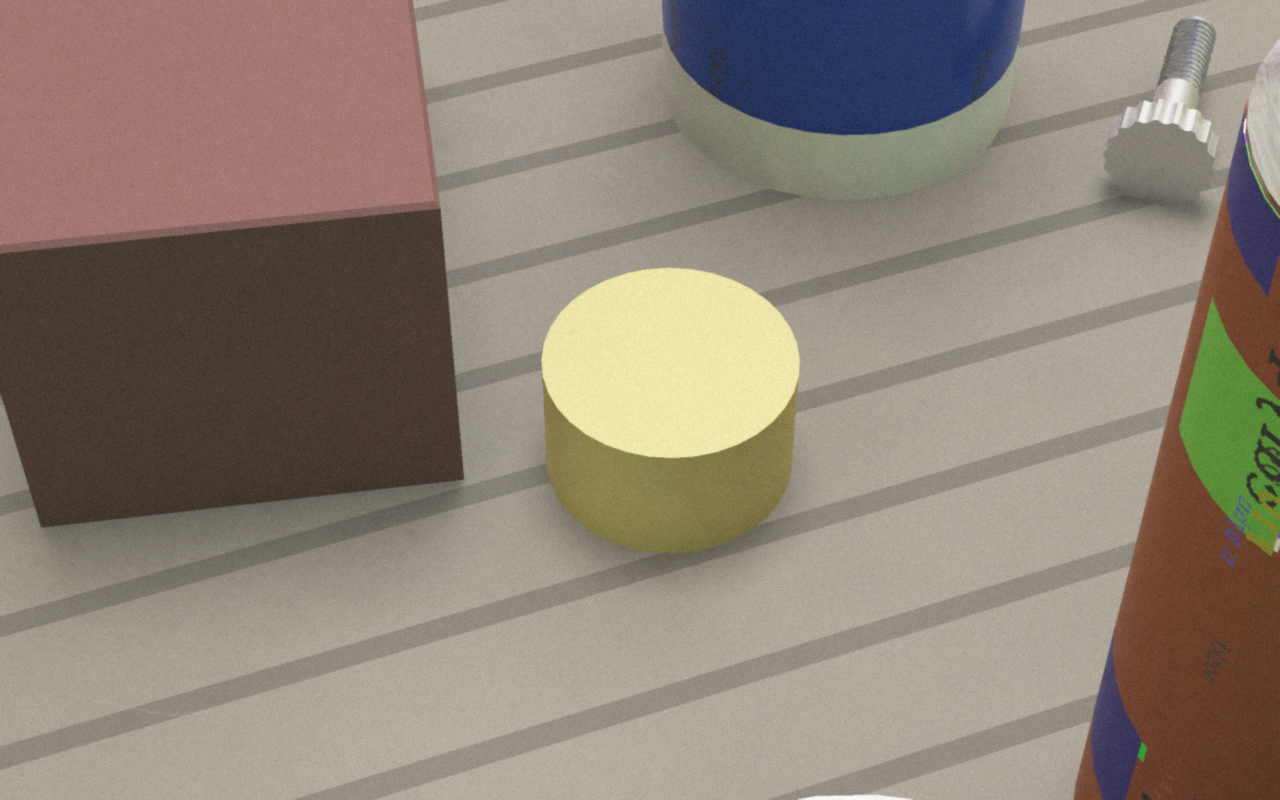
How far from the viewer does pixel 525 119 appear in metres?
0.426

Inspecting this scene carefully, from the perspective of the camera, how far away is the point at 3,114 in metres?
0.337

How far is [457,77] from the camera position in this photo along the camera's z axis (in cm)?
43.4

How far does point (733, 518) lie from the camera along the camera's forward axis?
35.8 centimetres

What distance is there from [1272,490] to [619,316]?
0.140 m

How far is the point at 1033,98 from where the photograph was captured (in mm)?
430

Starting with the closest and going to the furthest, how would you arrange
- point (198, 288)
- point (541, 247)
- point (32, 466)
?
1. point (198, 288)
2. point (32, 466)
3. point (541, 247)

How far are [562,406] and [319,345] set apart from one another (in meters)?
0.037

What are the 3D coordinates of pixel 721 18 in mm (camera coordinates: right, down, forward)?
(14, -63, 394)

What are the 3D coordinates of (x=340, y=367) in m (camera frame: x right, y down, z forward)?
(-0.044, -0.005, 0.346)

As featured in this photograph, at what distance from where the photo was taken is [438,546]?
0.361 metres

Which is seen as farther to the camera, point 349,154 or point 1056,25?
point 1056,25

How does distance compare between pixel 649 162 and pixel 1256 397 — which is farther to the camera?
pixel 649 162

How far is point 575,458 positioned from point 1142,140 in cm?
11.9

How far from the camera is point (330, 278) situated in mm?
332

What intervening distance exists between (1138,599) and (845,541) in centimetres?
8.7

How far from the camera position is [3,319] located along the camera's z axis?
0.329 metres
